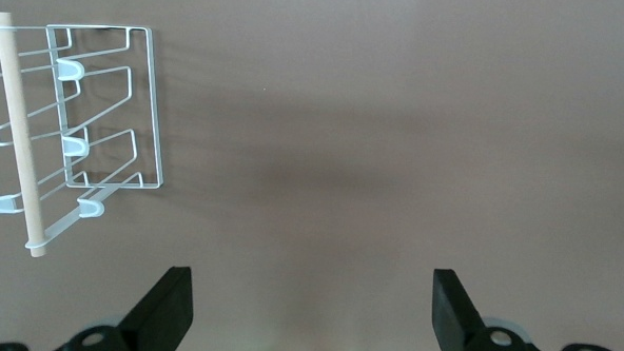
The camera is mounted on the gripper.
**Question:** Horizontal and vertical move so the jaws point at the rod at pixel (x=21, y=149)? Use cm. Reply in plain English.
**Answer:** Aligning the claw with the rod at pixel (x=21, y=149) in the tool frame takes 30.8 centimetres left and 1.3 centimetres up.

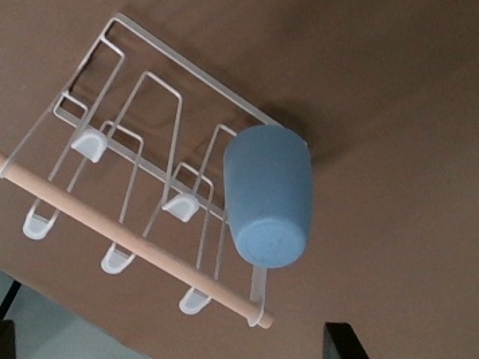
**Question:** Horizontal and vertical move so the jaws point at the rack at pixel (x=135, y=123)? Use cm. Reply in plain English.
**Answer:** Aligning the claw with the rack at pixel (x=135, y=123) in the tool frame takes 6.1 centimetres left and 4.2 centimetres up.

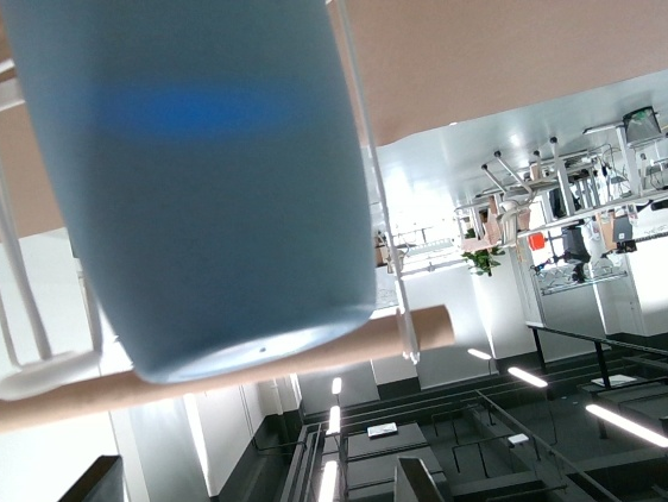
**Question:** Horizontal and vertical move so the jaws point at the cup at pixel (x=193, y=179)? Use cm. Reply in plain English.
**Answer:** Aligning the claw with the cup at pixel (x=193, y=179) in the tool frame takes 0.9 centimetres left and 9.0 centimetres up.

